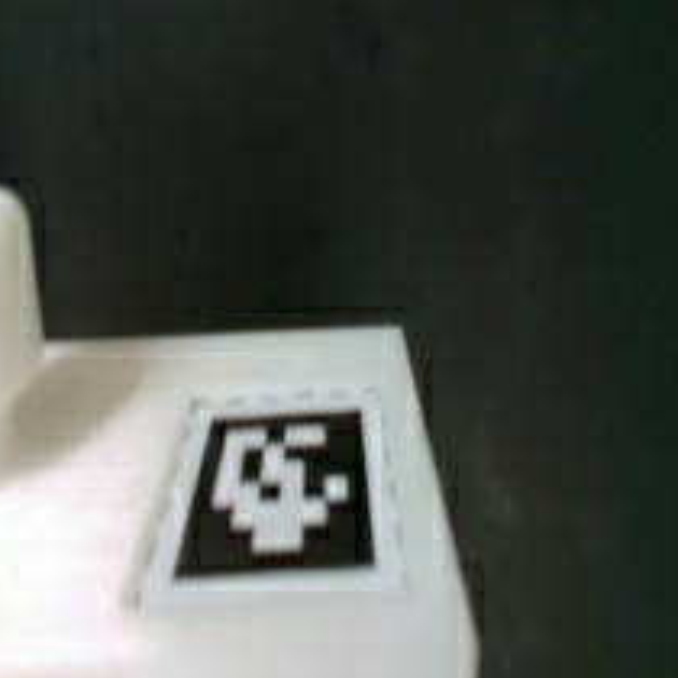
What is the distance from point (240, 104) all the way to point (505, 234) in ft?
0.231

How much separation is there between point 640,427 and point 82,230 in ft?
0.509

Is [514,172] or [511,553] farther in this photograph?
[511,553]

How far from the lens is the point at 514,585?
156mm

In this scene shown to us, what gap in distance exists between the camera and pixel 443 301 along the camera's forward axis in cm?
13.7

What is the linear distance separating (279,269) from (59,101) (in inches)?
2.29

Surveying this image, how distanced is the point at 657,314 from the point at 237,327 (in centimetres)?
11.3

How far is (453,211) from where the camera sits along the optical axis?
132 millimetres

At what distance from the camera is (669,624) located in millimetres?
160

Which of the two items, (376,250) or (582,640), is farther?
(582,640)

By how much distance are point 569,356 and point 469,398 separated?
0.028 m

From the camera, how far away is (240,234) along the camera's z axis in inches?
5.20

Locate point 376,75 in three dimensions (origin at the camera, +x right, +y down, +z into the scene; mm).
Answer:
(9, -36, 124)

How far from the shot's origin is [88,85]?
124 mm

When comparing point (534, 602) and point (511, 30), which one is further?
point (534, 602)

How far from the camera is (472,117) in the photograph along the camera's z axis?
12.7 cm

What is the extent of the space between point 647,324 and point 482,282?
0.046m

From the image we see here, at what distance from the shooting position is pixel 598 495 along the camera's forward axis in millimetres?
150

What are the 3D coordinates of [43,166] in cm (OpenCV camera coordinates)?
(-7.4, -2.4, 12.8)

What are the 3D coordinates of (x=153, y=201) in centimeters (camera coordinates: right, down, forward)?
(-4.7, -2.0, 13.0)

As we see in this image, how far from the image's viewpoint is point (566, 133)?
5.06 inches
